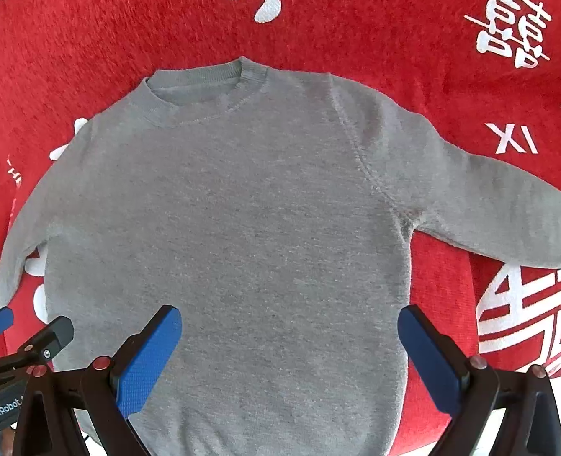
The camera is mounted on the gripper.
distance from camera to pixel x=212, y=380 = 19 centimeters
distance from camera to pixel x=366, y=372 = 18 centimeters
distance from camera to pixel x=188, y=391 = 18 centimeters
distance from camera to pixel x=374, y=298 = 19 centimeters
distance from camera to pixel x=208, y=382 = 19 centimeters
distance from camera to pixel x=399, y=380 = 17 centimeters
